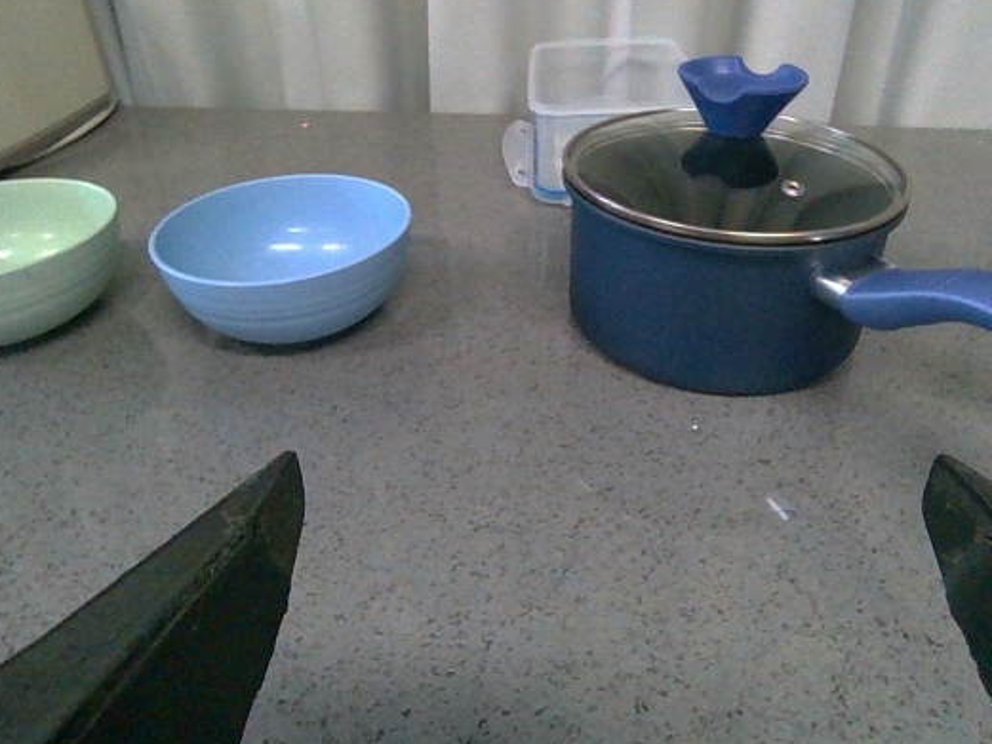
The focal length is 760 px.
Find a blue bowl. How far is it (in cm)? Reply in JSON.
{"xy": [288, 257], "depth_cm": 45.7}
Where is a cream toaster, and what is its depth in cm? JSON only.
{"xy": [16, 75], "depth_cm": 60.8}
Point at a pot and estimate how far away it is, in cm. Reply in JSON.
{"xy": [732, 274], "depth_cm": 32.3}
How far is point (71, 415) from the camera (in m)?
0.354
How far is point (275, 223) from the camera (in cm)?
45.5
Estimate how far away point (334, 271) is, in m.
0.359
